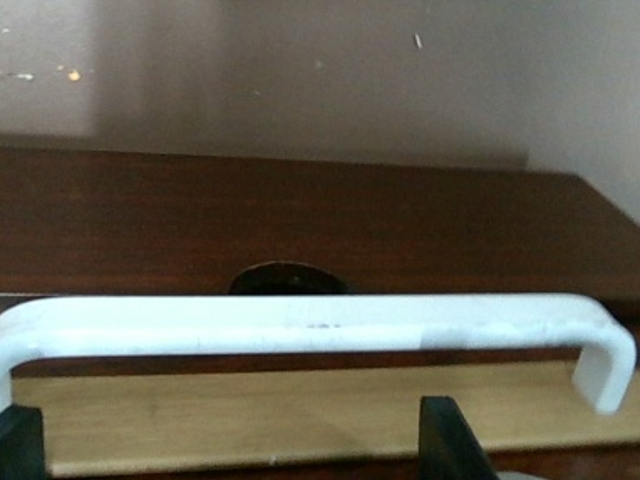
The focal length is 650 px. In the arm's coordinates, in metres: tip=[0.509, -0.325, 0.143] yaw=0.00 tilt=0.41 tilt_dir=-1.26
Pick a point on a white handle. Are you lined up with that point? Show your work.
White handle: at (299, 325)
Going straight down, the gripper lands at: (229, 412)
Gap right in the image ~ 0.017 m
Gap up in the image ~ 0.032 m
Image right, in the arm's axes = (cos(yaw), sin(yaw)) = (cos(0.00), sin(0.00)) = (1.000, 0.000)
Image up, in the arm's axes = (-sin(yaw), cos(yaw)) = (0.000, 1.000)
Move = gap right * image right + gap up * image up = 0.017 * (1.000, 0.000) + 0.032 * (0.000, 1.000) = (0.017, 0.032) m
Target = tip + move = (0.509, -0.325) + (0.017, 0.032) = (0.526, -0.293) m
Length of the move = sqrt(0.017**2 + 0.032**2) = 0.036 m
Lined up (within 0.02 m)? 0.036 >= 0.02, so no
